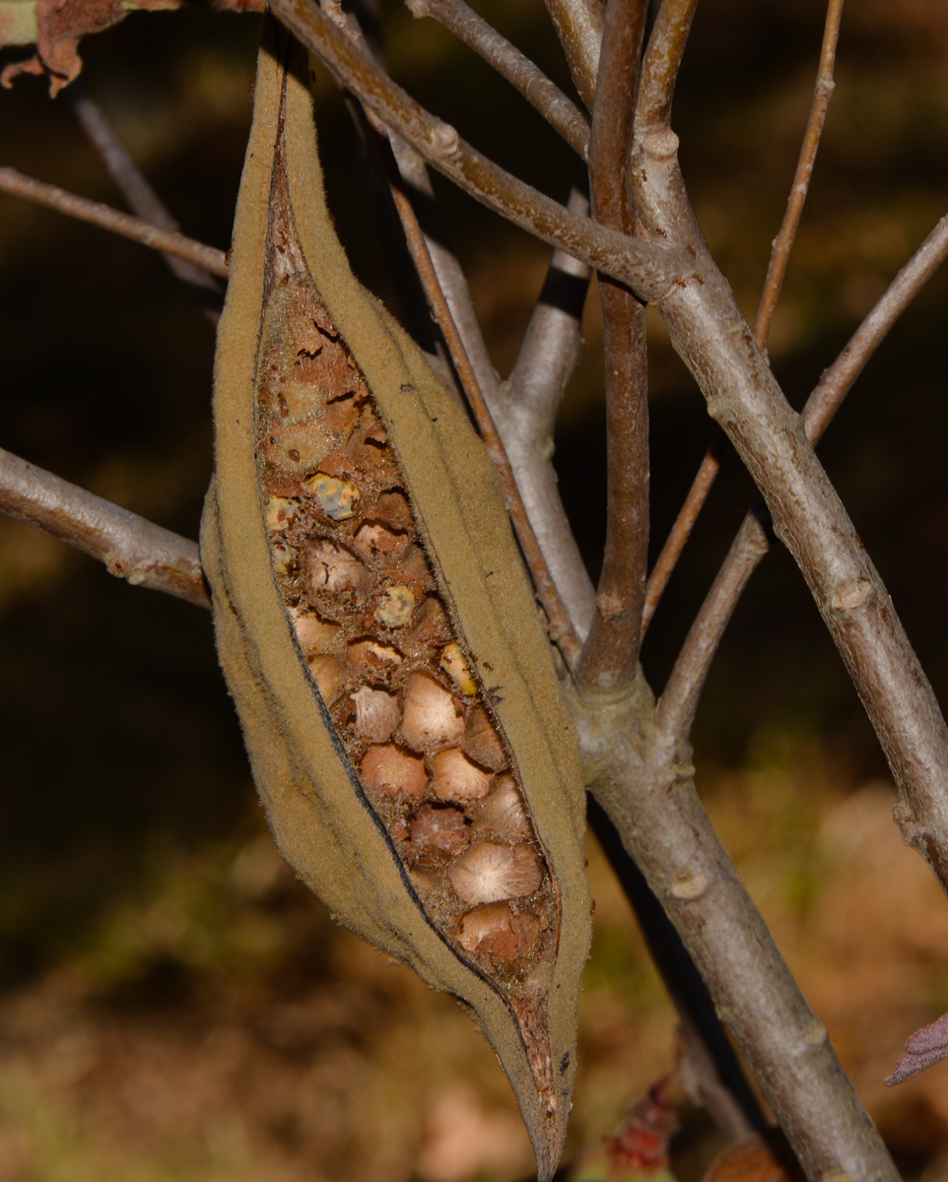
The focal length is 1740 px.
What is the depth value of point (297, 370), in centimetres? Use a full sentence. The distance between the lens and point (297, 370) is 15.1 cm.
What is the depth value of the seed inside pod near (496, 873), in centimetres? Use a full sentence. The distance between the lens and the seed inside pod near (496, 873) is 15.3 cm.
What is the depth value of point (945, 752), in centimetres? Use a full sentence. The distance between the lens and point (945, 752) is 15.3 cm.
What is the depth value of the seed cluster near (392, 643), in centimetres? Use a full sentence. The distance between the lens and the seed cluster near (392, 643) is 15.4 cm.
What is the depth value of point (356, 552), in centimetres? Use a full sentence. The distance between the lens and point (356, 552) is 15.3 cm.
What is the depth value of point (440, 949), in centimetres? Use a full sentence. The distance between the lens and point (440, 949) is 15.0 cm.
